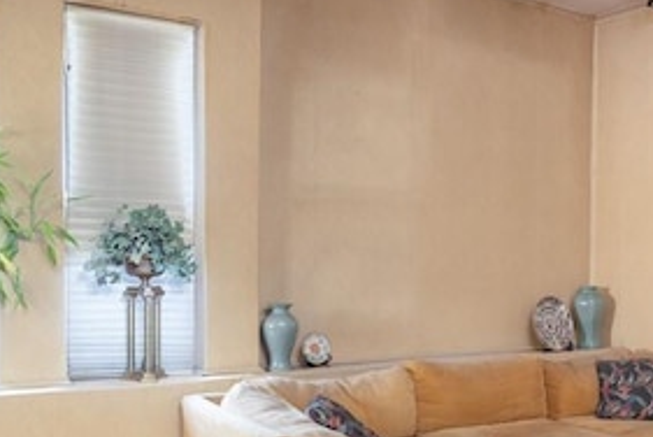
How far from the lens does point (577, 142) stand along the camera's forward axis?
17.8 feet

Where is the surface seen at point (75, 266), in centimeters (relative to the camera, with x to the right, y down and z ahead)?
(-109, 23, 382)

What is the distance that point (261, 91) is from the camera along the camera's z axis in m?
4.33

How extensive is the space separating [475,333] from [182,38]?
7.81ft

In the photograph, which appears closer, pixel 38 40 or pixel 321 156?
pixel 38 40

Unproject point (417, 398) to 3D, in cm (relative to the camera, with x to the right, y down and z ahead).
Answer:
(47, 93, 408)

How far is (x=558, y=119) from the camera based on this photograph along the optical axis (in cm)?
535

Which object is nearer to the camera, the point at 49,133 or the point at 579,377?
the point at 49,133

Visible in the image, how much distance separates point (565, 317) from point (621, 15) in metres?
2.06

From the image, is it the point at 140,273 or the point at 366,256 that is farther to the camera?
the point at 366,256

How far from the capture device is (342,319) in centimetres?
451

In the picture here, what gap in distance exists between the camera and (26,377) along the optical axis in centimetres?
362

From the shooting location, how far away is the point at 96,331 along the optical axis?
388cm

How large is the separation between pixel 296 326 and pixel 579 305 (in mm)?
2022

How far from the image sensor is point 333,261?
4513mm

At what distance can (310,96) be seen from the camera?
450 cm

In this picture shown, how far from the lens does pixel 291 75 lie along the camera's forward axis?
4443mm

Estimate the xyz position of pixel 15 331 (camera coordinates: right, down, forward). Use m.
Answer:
(-1.28, 0.49, 3.63)

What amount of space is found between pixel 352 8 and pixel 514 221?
1650mm

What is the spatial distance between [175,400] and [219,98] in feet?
4.70

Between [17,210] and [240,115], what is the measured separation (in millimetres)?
1081
